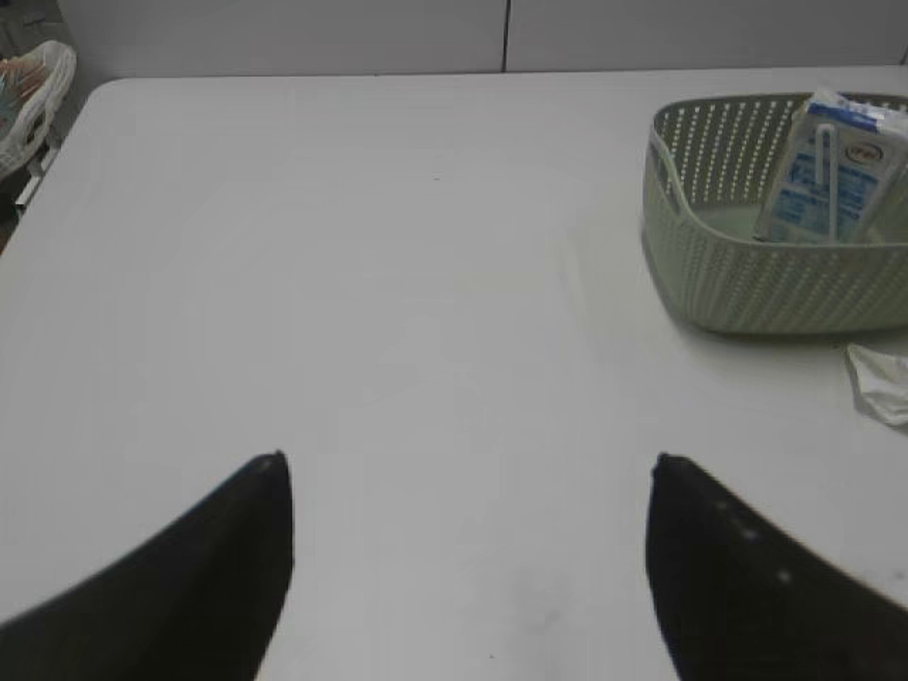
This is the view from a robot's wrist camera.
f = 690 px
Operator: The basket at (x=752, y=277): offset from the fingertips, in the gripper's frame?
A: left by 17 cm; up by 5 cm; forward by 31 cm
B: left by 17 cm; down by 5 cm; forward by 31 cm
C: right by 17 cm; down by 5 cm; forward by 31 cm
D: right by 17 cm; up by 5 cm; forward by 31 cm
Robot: C
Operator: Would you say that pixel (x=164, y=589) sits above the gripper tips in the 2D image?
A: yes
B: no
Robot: B
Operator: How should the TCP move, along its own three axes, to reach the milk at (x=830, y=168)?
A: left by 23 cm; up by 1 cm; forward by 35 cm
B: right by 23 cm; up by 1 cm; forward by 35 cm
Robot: B
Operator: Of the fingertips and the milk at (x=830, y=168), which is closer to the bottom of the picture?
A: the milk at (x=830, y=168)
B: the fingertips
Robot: B
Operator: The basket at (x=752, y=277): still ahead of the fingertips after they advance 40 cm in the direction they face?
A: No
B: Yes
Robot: A
